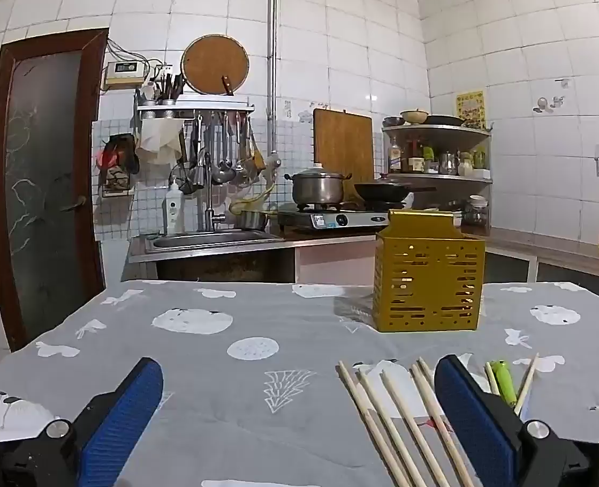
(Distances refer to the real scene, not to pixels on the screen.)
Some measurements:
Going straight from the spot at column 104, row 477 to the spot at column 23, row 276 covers 1.80 m.
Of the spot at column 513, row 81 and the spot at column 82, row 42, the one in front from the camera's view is the spot at column 82, row 42.
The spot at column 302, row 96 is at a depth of 1.81 m.
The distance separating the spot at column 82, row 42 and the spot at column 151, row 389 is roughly 1.90 m.
